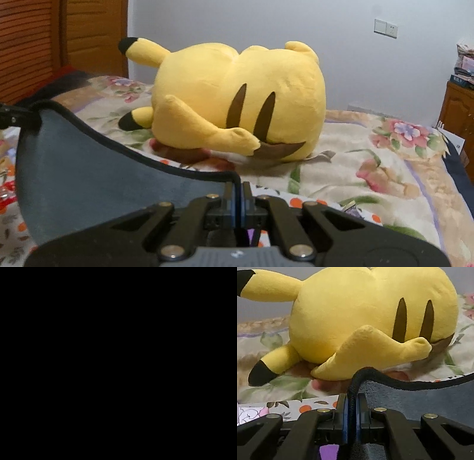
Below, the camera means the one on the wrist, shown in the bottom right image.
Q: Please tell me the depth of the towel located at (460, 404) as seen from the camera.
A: Around 21.9 cm.
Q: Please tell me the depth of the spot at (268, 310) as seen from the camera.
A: Around 144.4 cm.
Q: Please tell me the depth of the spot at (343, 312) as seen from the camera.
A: Around 41.4 cm.
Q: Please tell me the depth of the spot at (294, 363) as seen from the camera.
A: Around 50.9 cm.
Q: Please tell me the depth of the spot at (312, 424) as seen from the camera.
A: Around 9.0 cm.
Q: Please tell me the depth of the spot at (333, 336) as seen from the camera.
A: Around 41.5 cm.
